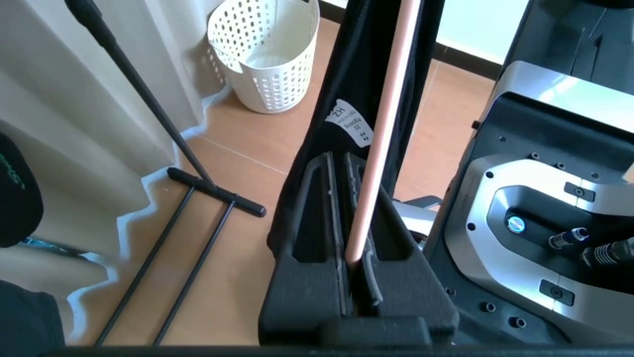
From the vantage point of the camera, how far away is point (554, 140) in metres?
0.347

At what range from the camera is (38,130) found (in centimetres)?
67.2

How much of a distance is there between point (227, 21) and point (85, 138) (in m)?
0.651

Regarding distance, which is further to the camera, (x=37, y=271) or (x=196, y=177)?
(x=196, y=177)

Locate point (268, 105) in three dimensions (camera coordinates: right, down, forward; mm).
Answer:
(-178, -291, 1288)

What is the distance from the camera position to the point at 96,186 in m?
0.914

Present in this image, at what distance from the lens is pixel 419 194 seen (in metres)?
1.242

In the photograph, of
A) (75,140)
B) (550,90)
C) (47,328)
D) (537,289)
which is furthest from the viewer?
(75,140)

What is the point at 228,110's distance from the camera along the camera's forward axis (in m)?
1.393

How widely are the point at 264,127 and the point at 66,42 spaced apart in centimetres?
76.4

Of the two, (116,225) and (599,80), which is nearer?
(599,80)

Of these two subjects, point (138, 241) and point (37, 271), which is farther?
point (138, 241)

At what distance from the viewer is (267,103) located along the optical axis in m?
1.271

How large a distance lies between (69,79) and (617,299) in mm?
940

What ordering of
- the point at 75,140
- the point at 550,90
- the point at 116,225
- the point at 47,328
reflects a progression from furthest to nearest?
the point at 116,225 → the point at 75,140 → the point at 47,328 → the point at 550,90

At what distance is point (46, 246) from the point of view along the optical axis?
854mm

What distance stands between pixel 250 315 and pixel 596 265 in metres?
0.982

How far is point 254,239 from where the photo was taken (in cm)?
116.3

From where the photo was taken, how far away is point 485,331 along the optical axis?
0.283 metres

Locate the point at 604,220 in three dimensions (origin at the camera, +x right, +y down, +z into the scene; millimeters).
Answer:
(266, 39, 290)

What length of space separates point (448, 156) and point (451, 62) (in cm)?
47.4

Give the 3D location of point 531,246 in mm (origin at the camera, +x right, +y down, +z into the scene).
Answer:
(208, 65, 304)

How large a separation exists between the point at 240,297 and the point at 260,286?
74 millimetres
